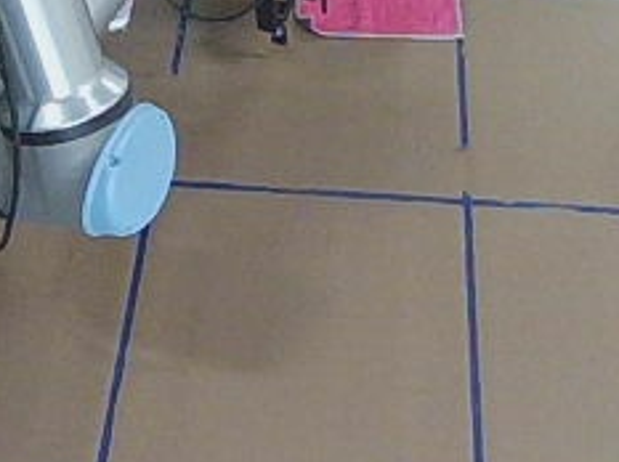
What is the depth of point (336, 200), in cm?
123.8
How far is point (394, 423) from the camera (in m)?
1.07
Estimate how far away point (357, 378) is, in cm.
110.0
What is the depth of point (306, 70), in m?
1.36
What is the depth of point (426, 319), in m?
1.14
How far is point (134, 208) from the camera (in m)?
0.83
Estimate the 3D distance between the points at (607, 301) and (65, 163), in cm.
67.9
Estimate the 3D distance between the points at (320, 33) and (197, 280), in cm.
44.0
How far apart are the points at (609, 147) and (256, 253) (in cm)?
49.3
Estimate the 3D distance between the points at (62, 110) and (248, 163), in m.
0.50
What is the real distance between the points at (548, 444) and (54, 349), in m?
0.56
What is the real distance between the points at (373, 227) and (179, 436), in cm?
35.4
